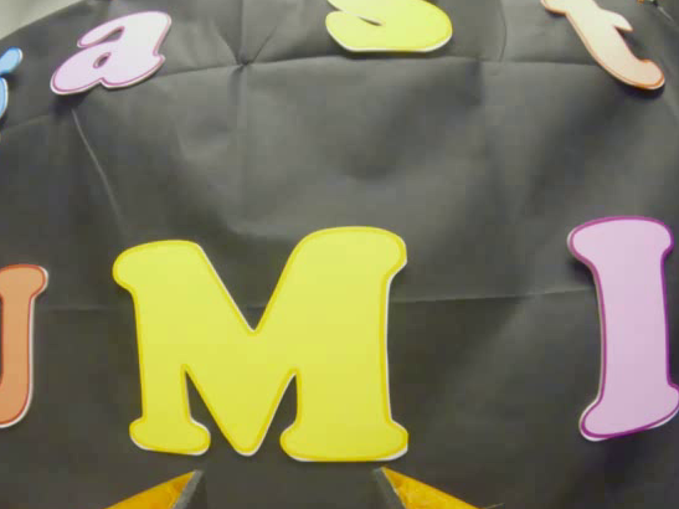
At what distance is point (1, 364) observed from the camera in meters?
0.432

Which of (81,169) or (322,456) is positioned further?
(81,169)

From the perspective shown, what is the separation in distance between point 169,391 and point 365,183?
378 mm

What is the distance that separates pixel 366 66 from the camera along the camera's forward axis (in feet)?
1.669

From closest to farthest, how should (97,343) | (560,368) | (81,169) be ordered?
1. (560,368)
2. (97,343)
3. (81,169)

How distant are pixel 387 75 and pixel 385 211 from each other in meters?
0.234

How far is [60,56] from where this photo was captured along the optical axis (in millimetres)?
543

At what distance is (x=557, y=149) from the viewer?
46.0cm

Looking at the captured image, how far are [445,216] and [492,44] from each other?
0.349 meters

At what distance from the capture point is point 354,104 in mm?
498

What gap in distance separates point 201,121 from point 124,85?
7.13 inches

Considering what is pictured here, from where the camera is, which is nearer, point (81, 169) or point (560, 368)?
point (560, 368)

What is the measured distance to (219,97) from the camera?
0.512 meters

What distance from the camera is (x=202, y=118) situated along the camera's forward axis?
50.4cm

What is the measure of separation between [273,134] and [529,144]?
33.7 centimetres

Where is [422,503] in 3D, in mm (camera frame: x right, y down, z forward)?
(32, 93, 107)

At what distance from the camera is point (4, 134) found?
0.517 m

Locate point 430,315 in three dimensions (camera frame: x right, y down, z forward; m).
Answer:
(0.103, 0.076, 0.434)

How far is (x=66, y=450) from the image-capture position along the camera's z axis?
1.330 ft

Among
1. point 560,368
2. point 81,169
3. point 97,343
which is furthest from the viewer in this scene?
point 81,169

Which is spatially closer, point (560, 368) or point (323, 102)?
point (560, 368)

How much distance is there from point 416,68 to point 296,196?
0.280m

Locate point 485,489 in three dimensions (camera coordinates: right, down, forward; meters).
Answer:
(0.193, 0.313, 0.381)
